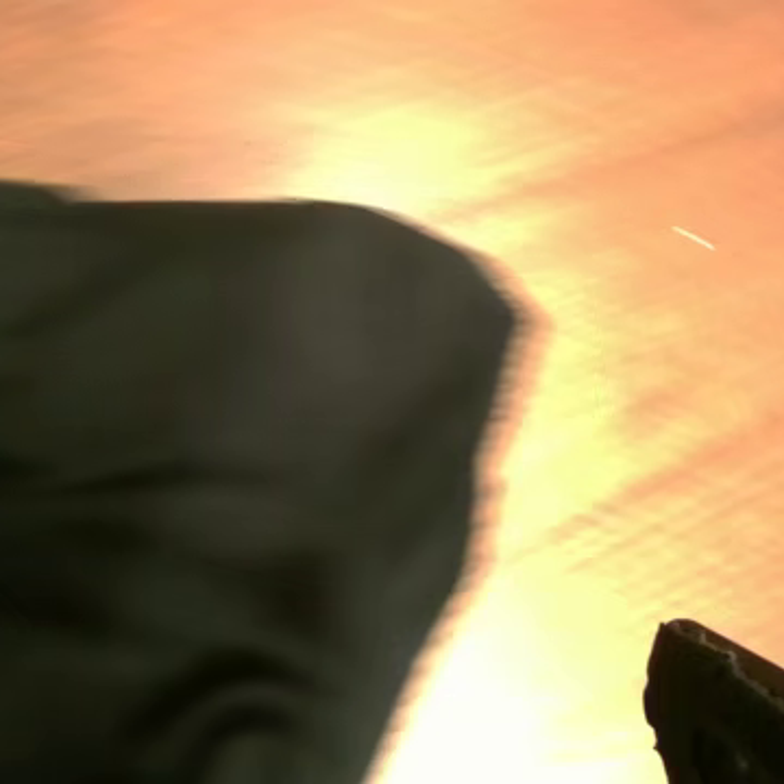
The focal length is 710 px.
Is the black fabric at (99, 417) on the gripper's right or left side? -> left
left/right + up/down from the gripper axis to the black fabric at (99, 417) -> left: 7.6 centimeters / down: 4.5 centimeters
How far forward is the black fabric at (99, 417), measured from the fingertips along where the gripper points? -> around 14.9 centimeters
